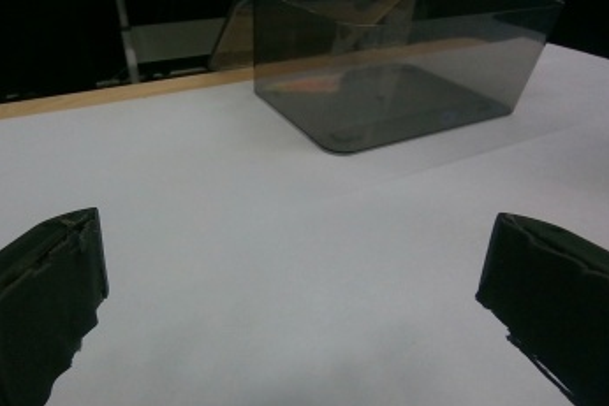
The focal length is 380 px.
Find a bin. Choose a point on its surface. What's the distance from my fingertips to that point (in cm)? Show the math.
Where the fingertips would meet: at (291, 233), depth ≈ 11.2 cm
Bin: at (393, 79), depth ≈ 28.0 cm
Forward = object depth - fingertip depth = 28.0 - 11.2 = 16.8 cm
Right of the fingertips ≈ 9.1 cm
Down from the fingertips ≈ -10.3 cm
Straight-line distance = √(forward² + right² + down²) = √(16.8² + 9.1² + (-10.3)²) = 21.7 cm
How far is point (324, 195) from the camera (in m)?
0.265
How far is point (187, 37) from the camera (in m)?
1.619
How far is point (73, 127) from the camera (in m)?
0.343
